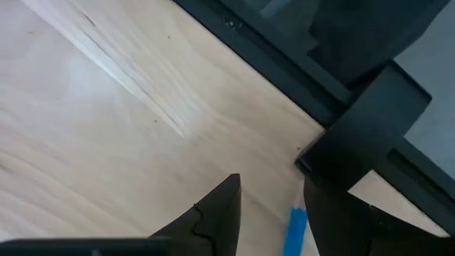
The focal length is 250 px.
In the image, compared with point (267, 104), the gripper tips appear lower.
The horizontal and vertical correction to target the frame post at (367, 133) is 1.6 inches right and 0.8 inches up.
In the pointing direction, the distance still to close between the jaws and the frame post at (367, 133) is 0.4 inches.
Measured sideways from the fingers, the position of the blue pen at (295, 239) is 0.4 inches right.
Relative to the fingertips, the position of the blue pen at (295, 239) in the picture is lower.
